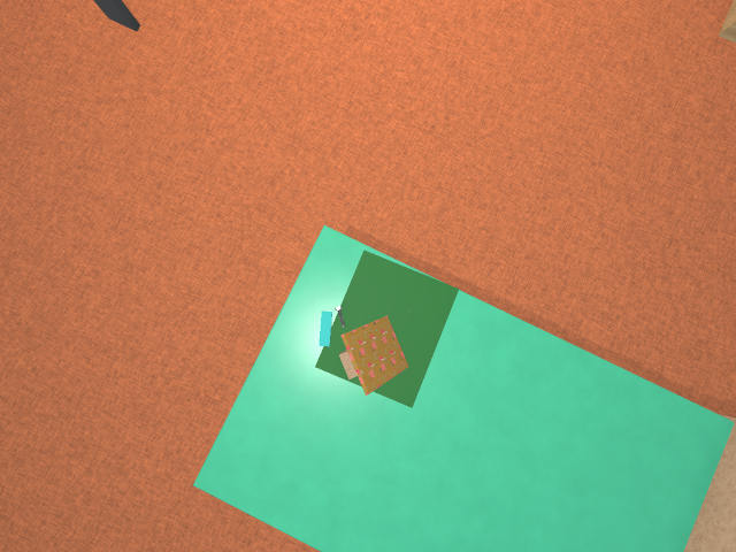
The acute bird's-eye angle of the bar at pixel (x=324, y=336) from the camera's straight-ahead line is 5°.
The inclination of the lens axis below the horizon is 84°.
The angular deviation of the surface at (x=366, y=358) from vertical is 32°.
